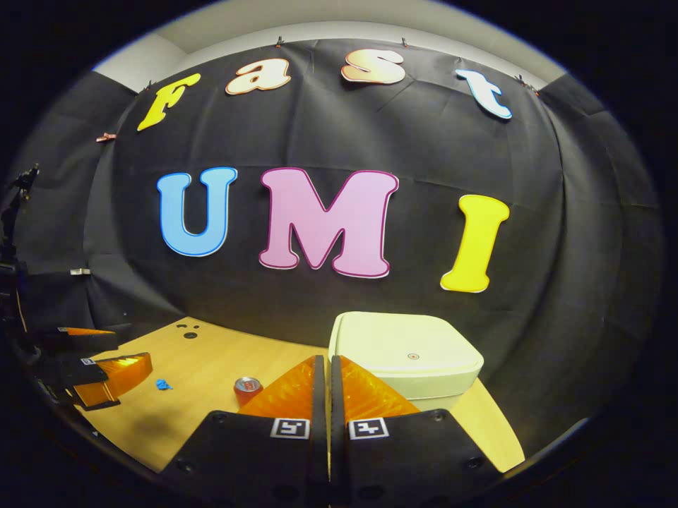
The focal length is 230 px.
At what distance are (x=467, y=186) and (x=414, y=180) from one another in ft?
0.478

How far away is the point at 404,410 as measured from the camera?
0.257ft

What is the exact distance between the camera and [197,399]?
13.82 inches

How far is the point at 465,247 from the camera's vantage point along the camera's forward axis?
1.745 ft

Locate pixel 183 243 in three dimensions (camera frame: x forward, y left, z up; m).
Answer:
(0.604, 0.499, 0.043)

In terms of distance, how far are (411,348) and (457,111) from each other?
677 mm

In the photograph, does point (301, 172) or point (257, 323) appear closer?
point (301, 172)

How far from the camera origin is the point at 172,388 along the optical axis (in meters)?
0.356

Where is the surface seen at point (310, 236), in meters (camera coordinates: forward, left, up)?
(0.575, 0.073, 0.053)

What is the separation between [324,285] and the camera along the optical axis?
61.6 centimetres

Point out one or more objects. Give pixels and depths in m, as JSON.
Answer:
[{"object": "desk", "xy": [206, 367], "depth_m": 0.502}]

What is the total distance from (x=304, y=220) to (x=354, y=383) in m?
0.499

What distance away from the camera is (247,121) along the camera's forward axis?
20.04 inches

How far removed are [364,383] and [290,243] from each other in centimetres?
51.3

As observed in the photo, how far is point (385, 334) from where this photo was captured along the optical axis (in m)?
0.290

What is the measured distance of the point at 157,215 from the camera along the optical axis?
0.594m

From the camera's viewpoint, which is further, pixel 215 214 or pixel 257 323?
pixel 257 323
